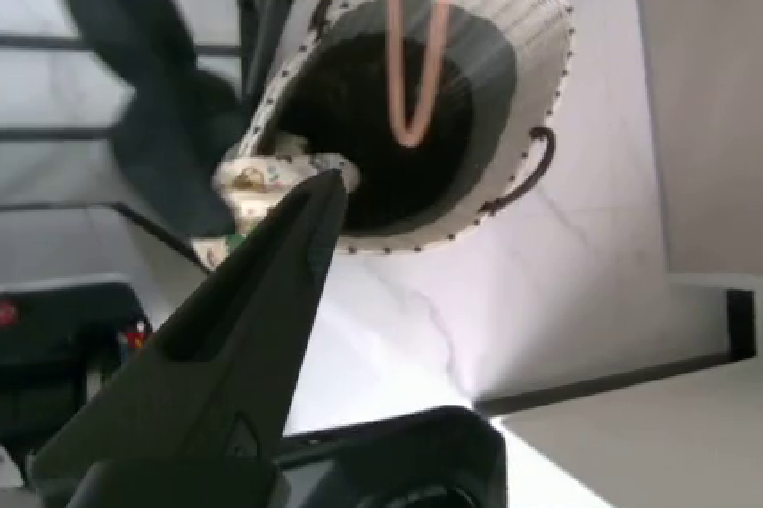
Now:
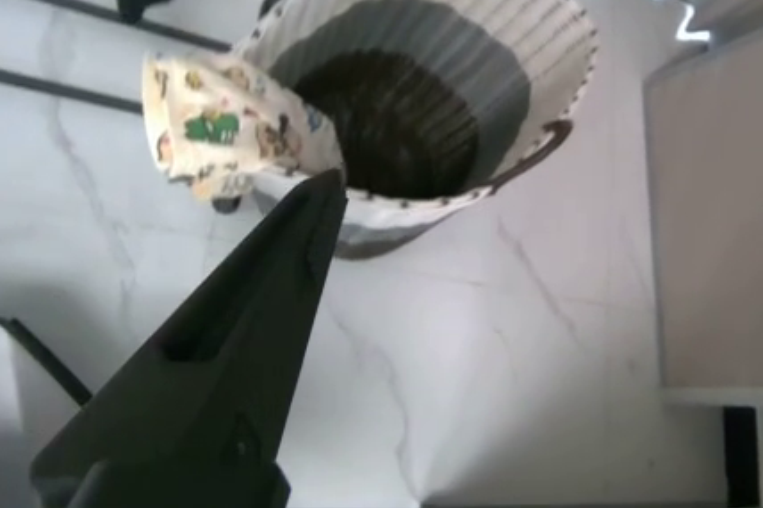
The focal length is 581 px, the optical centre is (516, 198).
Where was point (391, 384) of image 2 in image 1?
[432, 317]
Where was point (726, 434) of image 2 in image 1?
[728, 303]
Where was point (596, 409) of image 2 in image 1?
[610, 299]
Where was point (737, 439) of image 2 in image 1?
[737, 305]
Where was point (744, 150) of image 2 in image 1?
[738, 50]
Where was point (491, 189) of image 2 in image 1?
[489, 214]
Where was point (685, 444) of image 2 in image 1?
[691, 312]
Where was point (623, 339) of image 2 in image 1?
[630, 235]
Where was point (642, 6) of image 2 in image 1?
out of view
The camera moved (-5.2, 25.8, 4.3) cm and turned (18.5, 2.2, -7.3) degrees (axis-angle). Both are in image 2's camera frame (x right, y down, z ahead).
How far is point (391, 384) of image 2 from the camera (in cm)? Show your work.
Same point in image 1: (432, 317)
Lens distortion: small
Without the rotation = (432, 317) rotated by (-18.5, -2.2, 7.3) degrees = (367, 520)
Shift in y = 520 - 384 = 136 px
Pixels from centre = 520 - 198 = 322 px
Depth = (focal length * move down - pixels from centre * move ahead) / shift = (581 * 25.8 - 322 * 4.3) / 136 = (14989.8 - 1384.6) / 136 = 13605.2 / 136 = 100.0 cm
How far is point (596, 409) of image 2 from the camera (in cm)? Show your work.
Same point in image 1: (610, 299)
Lens distortion: small
Without the rotation = (610, 299) rotated by (-18.5, -2.2, 7.3) degrees = (569, 522)
Shift in y = 522 - 409 = 113 px
Pixels from centre = 522 - 198 = 324 px
Depth = (focal length * move down - pixels from centre * move ahead) / shift = (581 * 25.8 - 324 * 4.3) / 113 = (14989.8 - 1393.2) / 113 = 13596.6 / 113 = 120.3 cm
